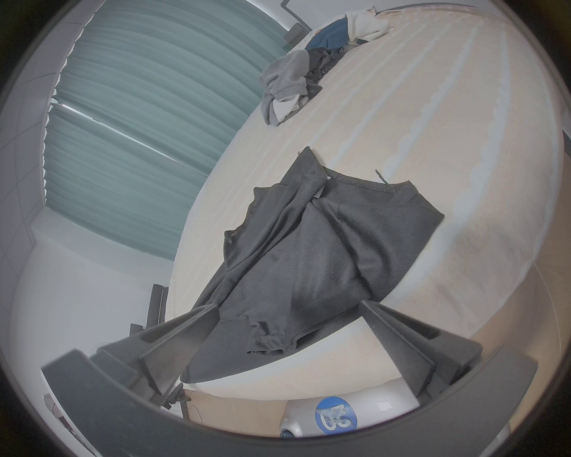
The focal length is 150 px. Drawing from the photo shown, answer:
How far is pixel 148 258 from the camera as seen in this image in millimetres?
1850

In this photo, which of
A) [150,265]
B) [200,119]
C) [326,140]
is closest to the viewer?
[326,140]

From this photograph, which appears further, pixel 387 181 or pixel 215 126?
pixel 215 126

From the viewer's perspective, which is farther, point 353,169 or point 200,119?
point 200,119

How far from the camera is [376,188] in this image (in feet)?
0.430

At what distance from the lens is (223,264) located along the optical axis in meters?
0.306

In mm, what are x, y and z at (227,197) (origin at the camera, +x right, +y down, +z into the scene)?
(-191, -104, 488)

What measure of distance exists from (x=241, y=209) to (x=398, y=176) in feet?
1.041

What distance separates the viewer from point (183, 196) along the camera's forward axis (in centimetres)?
155.9

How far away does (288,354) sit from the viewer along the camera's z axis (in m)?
0.134

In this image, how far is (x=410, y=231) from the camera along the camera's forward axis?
89mm

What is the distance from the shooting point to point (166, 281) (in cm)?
191.9

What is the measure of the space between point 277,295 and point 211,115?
5.308 feet

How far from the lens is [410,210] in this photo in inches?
3.55

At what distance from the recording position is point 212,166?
4.797ft

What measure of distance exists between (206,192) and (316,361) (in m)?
1.063

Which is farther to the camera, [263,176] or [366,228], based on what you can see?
[263,176]

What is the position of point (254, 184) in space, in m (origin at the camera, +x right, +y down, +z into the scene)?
(-0.073, -0.105, 0.353)

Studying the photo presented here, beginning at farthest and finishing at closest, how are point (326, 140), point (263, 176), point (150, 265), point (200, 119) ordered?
point (150, 265), point (200, 119), point (263, 176), point (326, 140)

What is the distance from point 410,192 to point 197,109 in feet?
5.430

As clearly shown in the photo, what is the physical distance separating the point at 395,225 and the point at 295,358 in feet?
0.519

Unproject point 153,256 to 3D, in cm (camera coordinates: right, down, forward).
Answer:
(-207.1, 43.0, 194.7)

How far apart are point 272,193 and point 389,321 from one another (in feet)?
0.734
